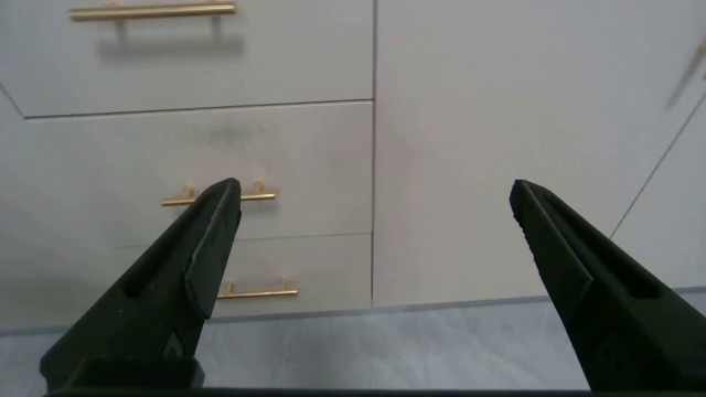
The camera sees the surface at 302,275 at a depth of 24.5 inches.
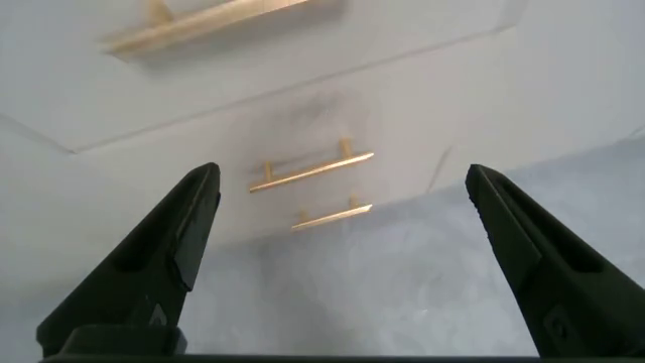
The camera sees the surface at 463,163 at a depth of 20.5 inches.
